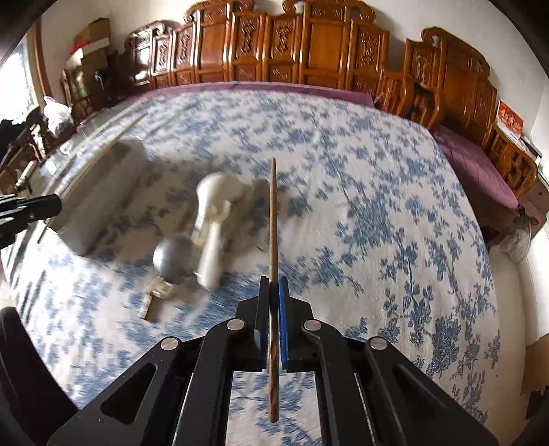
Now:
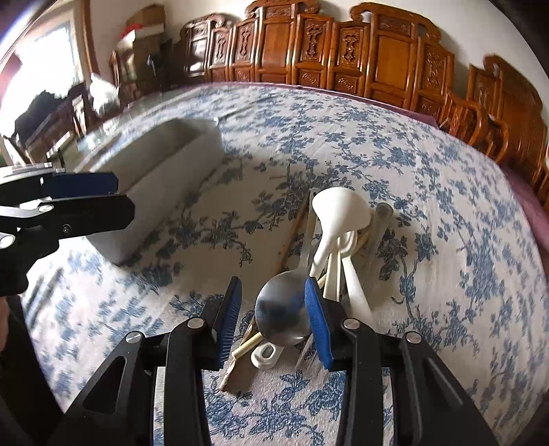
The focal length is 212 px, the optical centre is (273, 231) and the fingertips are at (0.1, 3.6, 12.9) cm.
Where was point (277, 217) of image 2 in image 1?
[180, 203]
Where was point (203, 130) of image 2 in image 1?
[133, 147]
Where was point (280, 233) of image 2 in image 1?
[180, 213]
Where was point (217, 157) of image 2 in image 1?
[142, 167]
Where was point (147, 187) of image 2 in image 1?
[93, 199]
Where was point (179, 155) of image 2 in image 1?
[112, 171]
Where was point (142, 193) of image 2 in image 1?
[90, 204]
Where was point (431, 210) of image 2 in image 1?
[313, 177]
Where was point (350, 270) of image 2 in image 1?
[213, 228]
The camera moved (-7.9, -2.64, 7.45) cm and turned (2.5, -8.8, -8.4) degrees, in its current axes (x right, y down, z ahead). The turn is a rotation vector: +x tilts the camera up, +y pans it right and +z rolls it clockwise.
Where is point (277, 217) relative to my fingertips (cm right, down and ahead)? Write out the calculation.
In image 1: (180, 203)
Lens distortion: too large to triangulate
Depth by eye ≈ 19.8 cm
Right of the camera = (x - centre x) * depth / focal length = (277 - 273) * 19.8 / 212 = 0.4 cm
Down from the camera = (y - centre y) * depth / focal length = (217 - 231) * 19.8 / 212 = -1.3 cm
Offset = (right, down, depth) - fingertips = (0.4, -1.3, 19.8) - (0.1, 3.6, 12.9) = (0.3, -4.9, 6.9) cm
Would the fingertips close on that exact spot? no
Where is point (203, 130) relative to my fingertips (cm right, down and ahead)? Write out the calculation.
In image 1: (133, 147)
Lens distortion: too large to triangulate
Depth by eye ≈ 25.9 cm
Right of the camera ≈ -9.6 cm
Down from the camera ≈ -14.0 cm
Offset = (right, down, depth) - fingertips = (-9.6, -14.0, 25.9) - (0.1, 3.6, 12.9) = (-9.7, -17.6, 13.0) cm
Would the fingertips close on that exact spot? no
